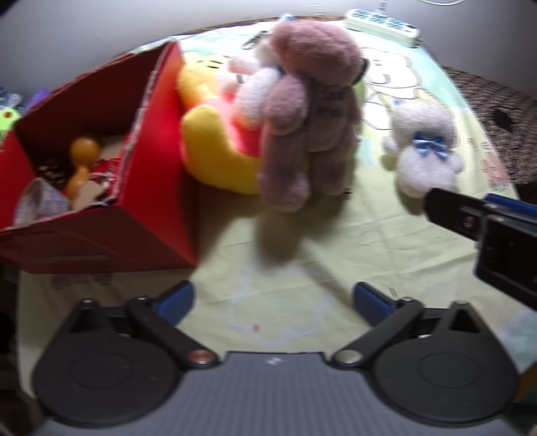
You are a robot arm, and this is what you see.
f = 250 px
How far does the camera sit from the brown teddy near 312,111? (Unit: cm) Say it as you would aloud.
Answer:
seventeen centimetres
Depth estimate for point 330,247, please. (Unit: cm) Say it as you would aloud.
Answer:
twenty-three centimetres
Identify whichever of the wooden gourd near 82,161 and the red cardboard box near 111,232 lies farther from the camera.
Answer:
the wooden gourd
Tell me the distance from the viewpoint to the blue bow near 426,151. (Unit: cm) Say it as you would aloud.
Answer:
twenty-two centimetres
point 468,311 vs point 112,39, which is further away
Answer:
point 112,39
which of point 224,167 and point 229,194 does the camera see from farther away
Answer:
point 229,194
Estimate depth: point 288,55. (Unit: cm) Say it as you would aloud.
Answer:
fifteen centimetres
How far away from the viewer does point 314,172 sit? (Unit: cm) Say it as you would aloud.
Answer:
twenty-two centimetres
